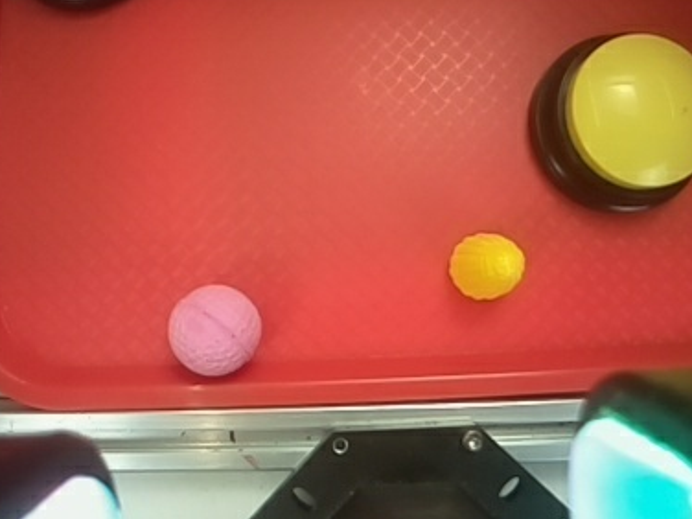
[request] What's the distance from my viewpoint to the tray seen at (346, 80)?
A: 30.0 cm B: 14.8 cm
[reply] A
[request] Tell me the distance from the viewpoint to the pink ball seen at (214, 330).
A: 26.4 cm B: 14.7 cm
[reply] A
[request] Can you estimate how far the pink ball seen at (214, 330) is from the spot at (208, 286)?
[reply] 2.3 cm
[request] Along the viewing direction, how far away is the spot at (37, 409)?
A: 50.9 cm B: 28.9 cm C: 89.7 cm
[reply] B
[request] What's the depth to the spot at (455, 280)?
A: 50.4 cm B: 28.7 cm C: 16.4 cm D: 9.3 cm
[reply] B
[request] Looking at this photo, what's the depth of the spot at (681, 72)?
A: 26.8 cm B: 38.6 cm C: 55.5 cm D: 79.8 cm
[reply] A
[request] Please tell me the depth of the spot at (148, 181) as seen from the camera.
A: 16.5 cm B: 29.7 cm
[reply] B
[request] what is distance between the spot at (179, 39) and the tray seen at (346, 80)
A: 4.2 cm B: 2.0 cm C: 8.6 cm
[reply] C
